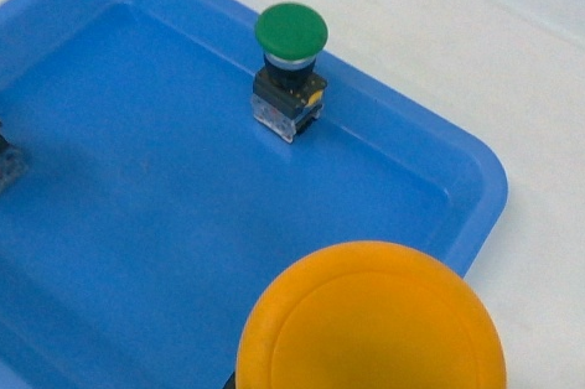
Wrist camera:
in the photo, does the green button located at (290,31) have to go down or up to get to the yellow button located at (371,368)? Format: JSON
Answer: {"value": "down"}
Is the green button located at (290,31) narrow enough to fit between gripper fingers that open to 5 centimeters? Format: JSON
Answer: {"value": true}
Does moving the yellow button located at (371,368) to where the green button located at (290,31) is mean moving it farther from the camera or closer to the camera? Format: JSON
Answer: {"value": "farther"}
